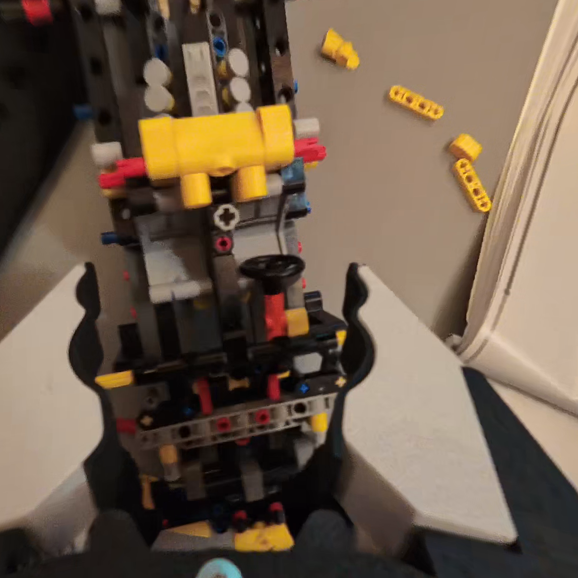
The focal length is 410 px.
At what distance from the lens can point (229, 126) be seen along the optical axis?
4.54 inches

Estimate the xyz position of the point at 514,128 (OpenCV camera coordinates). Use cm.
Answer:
(12.1, -9.0, 25.9)

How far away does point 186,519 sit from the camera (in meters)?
0.157

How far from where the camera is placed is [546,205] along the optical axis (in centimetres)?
24.4

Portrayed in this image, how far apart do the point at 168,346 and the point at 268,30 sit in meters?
0.114

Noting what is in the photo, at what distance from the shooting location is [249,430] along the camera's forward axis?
0.148m

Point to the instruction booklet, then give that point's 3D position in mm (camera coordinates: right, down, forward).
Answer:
[559, 188], at (140, -53, 250)

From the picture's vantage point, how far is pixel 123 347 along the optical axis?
0.155 m

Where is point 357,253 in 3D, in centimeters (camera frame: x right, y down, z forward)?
(3.2, -1.8, 22.6)

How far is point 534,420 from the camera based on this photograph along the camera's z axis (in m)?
0.233

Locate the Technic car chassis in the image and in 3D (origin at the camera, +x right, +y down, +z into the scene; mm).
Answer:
(208, 219), at (-28, -22, 131)

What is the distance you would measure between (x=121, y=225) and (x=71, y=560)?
0.108 meters

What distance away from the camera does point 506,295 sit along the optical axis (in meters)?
0.221

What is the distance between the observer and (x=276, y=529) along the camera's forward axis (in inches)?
6.41
